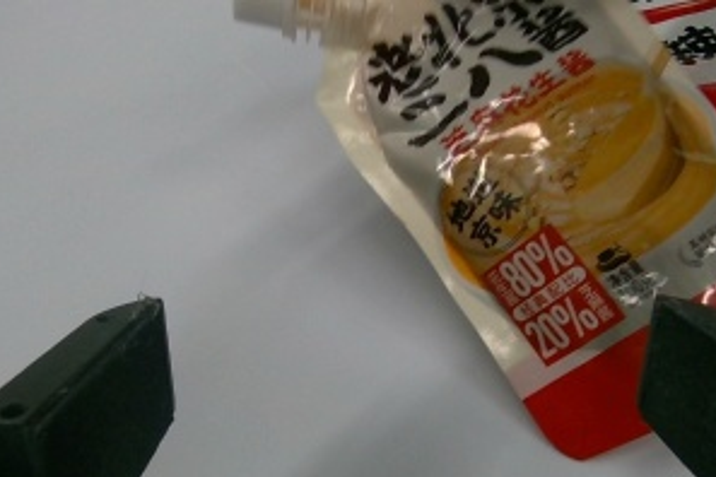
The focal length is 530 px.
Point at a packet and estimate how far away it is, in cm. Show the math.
Location: (548, 152)
Edge pixels: (423, 247), (671, 65)
Size in the image = sqrt((671 - 423)**2 + (247 - 65)**2) = 308 px
True size ~ 8.3 cm
Depth = focal length * true size / size in the image = 530 * 8.3 / 308 = 14.3 cm
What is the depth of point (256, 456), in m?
0.146
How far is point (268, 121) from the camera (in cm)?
22.8
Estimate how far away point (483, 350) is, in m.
0.155
